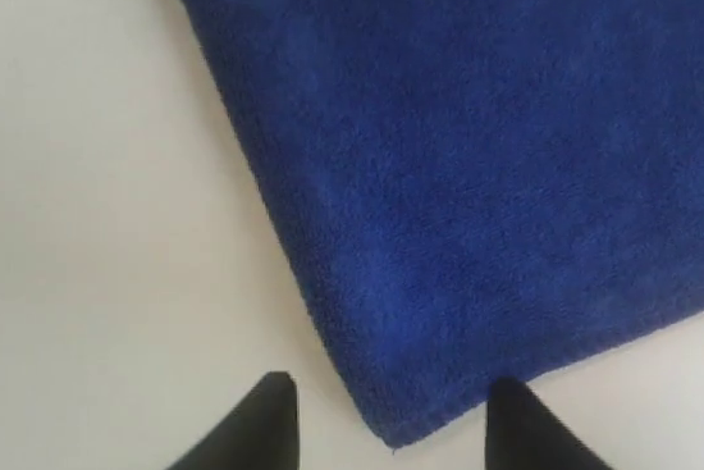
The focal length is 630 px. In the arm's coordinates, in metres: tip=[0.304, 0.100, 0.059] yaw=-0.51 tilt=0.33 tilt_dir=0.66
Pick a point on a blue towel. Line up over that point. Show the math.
Blue towel: at (517, 173)
Where the gripper would land: (364, 369)
Error right in the picture ≈ 0.043 m
Error up in the picture ≈ 0.053 m
Picture right, in the arm's axes = (cos(yaw), sin(yaw)) = (cos(-0.51), sin(-0.51)) = (0.873, -0.488)
Picture up, in the arm's axes = (-sin(yaw), cos(yaw)) = (0.488, 0.873)
Move = error right * picture right + error up * picture up = 0.043 * (0.873, -0.488) + 0.053 * (0.488, 0.873) = (0.063, 0.025) m
New position = tip + move = (0.304, 0.100) + (0.063, 0.025) = (0.367, 0.125) m
Length of the move = sqrt(0.063^2 + 0.025^2) = 0.068 m
Lined up to begin with (within 0.02 m)? 0.068 >= 0.02, so no
